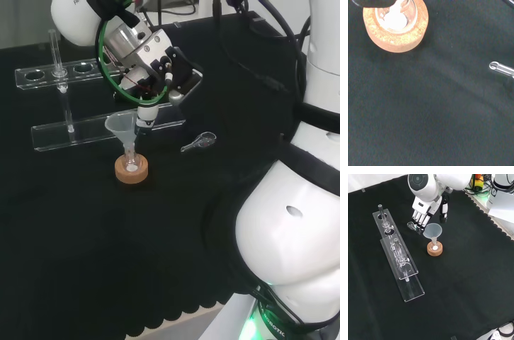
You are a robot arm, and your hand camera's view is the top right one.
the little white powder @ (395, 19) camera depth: 25.5 cm
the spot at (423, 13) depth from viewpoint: 26.7 cm
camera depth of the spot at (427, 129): 27.1 cm
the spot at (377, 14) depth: 25.2 cm
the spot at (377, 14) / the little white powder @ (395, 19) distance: 2.1 cm
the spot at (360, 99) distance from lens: 26.2 cm
